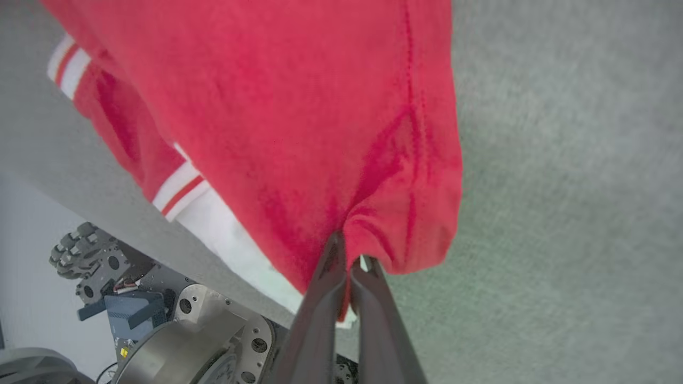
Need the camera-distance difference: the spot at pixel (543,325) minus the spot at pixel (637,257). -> I'd say 21 millimeters.
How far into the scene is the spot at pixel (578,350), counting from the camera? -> It's 122 millimeters away.
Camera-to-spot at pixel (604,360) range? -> Looks like 119 millimeters.
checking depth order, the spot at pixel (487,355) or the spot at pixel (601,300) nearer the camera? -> That would be the spot at pixel (601,300).
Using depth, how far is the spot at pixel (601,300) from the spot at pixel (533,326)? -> roughly 31 millimeters
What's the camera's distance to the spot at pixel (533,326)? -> Approximately 125 millimeters.
